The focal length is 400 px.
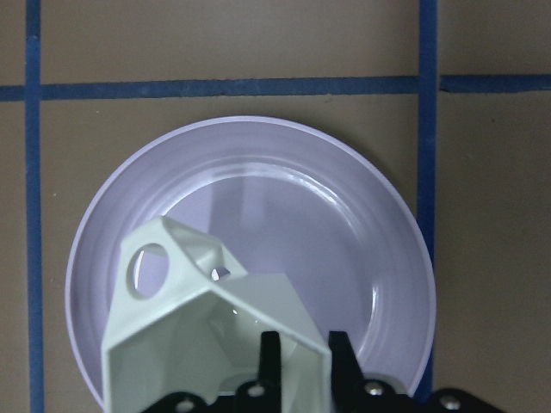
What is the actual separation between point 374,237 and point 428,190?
0.138 ft

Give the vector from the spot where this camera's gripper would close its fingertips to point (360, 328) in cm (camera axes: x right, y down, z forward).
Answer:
(3.4, 1.0, 6.4)

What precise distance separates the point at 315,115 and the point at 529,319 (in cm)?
16.7

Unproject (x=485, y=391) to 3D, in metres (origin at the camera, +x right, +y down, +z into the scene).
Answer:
(0.118, 0.106, 0.227)

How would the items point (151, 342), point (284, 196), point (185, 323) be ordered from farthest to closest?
point (284, 196)
point (185, 323)
point (151, 342)

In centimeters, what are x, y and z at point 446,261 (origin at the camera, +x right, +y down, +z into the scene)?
(9.5, 3.1, 22.6)

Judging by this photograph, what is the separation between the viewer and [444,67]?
0.223 metres

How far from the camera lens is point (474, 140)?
223 millimetres

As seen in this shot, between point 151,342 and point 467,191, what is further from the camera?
point 467,191

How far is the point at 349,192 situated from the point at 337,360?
0.103 metres

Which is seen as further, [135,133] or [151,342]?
[135,133]

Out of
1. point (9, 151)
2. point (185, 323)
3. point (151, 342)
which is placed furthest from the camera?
point (9, 151)

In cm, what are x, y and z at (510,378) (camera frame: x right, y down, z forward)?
(13.2, 9.8, 22.5)

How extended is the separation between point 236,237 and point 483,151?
148mm

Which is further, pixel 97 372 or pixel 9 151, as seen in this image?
pixel 9 151

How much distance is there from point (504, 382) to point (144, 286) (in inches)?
8.46

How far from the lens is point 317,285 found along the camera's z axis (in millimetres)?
227

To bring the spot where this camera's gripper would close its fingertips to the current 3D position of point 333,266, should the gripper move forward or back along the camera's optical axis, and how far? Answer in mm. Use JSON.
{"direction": "forward", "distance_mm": 65}

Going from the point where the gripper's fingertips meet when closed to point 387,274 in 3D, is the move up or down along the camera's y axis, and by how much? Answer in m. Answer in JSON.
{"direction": "up", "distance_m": 0.021}

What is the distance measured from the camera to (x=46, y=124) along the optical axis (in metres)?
0.247

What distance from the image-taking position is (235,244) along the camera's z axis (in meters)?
0.232

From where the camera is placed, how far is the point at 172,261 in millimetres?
146

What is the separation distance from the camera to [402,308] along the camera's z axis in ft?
0.706

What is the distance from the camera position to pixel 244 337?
0.230 metres

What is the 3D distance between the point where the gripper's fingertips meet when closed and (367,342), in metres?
0.075

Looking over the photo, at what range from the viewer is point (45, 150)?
248 mm
